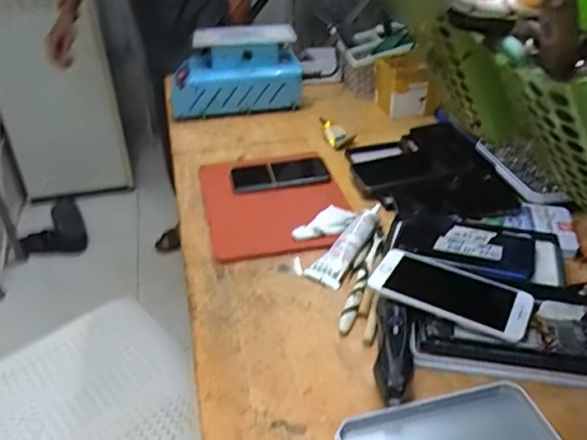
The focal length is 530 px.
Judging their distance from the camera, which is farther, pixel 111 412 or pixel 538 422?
pixel 111 412

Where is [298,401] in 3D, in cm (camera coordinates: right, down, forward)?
(0.4, 16.4, 48.2)

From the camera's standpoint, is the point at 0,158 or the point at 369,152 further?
the point at 0,158

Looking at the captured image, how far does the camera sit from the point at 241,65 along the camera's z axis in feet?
2.97

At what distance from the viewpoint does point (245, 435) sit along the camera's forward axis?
454 millimetres

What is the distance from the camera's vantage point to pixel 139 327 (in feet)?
3.03

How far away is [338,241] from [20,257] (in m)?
1.46

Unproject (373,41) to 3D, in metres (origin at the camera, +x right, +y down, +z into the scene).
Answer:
(0.158, -0.350, 1.047)

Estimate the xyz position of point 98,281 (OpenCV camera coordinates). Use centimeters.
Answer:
(-61.7, 19.4, 169.3)

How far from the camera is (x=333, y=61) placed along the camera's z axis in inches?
41.65

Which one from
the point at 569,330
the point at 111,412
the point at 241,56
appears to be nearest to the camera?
the point at 569,330

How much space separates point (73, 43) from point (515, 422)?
120.3 cm

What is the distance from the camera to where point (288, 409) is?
0.47 m

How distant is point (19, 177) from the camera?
6.023ft

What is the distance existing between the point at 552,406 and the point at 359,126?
1.811 feet

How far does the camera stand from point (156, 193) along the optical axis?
187.7 centimetres

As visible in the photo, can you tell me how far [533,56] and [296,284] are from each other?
1.349ft

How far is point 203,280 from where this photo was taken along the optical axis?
0.62 metres

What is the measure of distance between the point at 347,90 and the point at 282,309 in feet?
1.98

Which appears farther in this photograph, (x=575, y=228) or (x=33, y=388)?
(x=33, y=388)

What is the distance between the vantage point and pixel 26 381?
33.59 inches

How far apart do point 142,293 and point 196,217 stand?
30.29 inches

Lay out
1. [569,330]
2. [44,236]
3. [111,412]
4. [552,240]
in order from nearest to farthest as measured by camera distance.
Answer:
[569,330] < [552,240] < [111,412] < [44,236]
